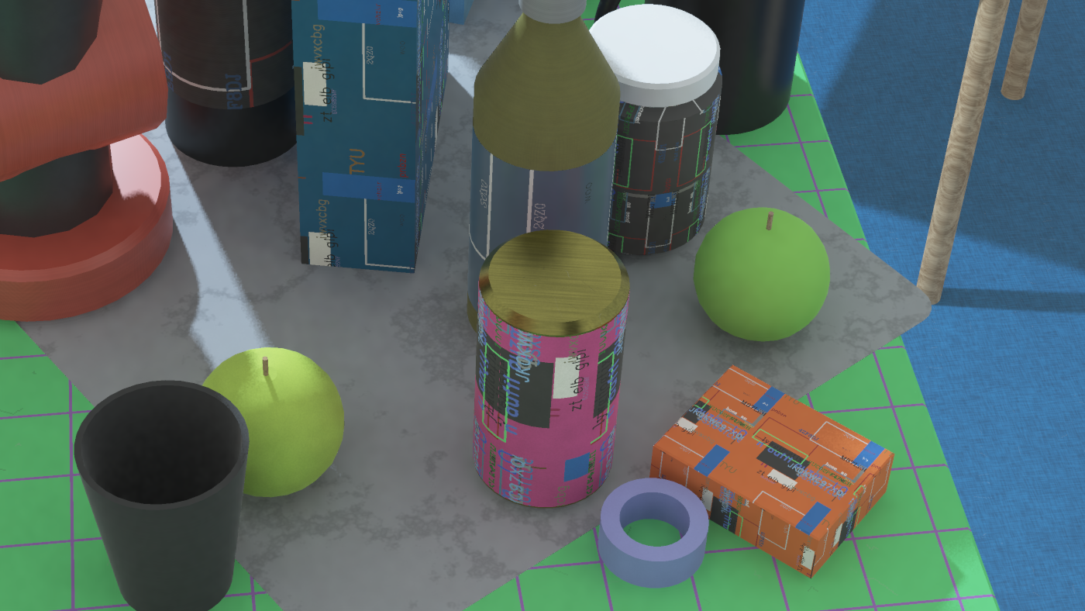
> Let me know the depth of the box at (773, 469).
[1] 53.1 centimeters [2] 106.5 centimeters
[2] 106.5 centimeters
> I want to know how far the cup at (166, 466) is from the spot at pixel (251, 21).
[1] 5.6 centimeters [2] 25.7 centimeters [3] 12.0 centimeters
[2] 25.7 centimeters
> Checking: how far is the cup at (166, 466) from my camera right now?
[1] 152.3 centimeters [2] 224.6 centimeters [3] 103.2 centimeters
[3] 103.2 centimeters
> what depth is the jar at (660, 124) at
[1] 31.6 centimeters [2] 59.9 centimeters [3] 113.4 centimeters [4] 16.7 centimeters
[3] 113.4 centimeters
> Is the spot at pixel (576, 299) more distant from the camera than 70 centimeters?
[1] Yes [2] No
[1] Yes
> distance camera the spot at pixel (694, 542)
[1] 104.5 centimeters [2] 190.5 centimeters
[1] 104.5 centimeters
> dist the jar at (660, 124) to the spot at pixel (127, 290)?
[1] 58.6 centimeters [2] 6.2 centimeters [3] 27.7 centimeters [4] 13.1 centimeters
[3] 27.7 centimeters
